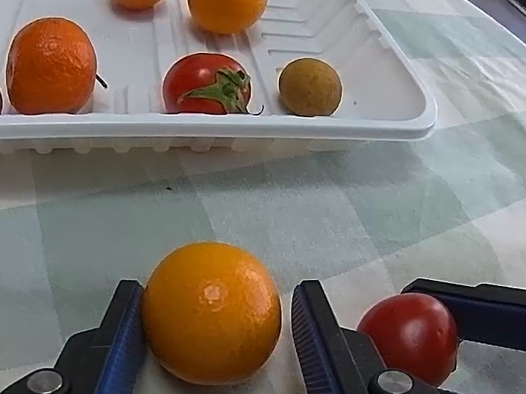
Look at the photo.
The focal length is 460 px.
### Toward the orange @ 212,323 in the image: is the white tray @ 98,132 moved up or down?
down

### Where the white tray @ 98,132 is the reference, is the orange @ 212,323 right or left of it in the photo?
right

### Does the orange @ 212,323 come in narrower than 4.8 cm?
Yep

